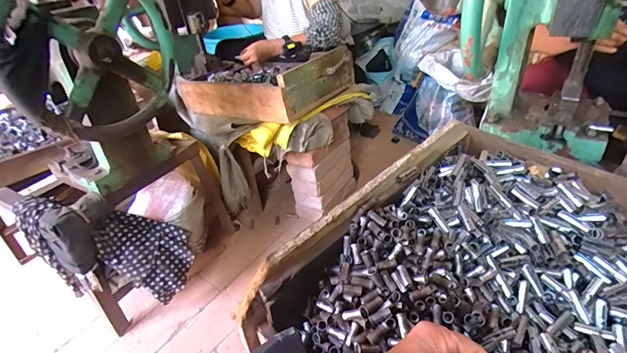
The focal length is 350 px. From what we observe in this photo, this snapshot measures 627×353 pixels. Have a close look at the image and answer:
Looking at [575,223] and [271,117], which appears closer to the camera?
[575,223]

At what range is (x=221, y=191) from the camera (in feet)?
4.036

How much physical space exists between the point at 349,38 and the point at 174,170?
98.9cm

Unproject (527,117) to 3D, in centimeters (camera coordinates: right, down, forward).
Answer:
(45.7, -12.6, 75.0)

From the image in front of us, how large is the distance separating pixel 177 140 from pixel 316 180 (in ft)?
1.413

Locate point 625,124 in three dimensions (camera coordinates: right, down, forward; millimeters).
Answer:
(745, -125, 837)

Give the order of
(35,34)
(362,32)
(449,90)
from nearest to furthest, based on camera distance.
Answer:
(35,34) < (449,90) < (362,32)

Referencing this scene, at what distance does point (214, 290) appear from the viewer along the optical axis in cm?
102.0

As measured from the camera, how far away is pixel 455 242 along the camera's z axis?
1.457ft

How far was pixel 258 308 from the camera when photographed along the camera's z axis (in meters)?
0.400

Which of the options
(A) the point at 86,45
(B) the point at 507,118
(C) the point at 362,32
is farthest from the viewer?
(C) the point at 362,32

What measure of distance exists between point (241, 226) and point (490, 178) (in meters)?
0.913

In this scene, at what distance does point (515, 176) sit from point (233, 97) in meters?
0.770

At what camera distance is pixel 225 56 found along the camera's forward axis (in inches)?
61.46

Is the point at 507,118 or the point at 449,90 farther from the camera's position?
the point at 449,90

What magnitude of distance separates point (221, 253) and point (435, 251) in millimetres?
869

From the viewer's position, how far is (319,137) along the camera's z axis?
3.446ft

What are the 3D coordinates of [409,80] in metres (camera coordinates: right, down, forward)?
(0.492, -0.494, 1.799)

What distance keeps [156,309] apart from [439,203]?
851 millimetres

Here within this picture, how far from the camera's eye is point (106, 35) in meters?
0.656

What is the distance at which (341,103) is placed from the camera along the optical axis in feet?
3.642

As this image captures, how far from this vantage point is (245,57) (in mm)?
1238
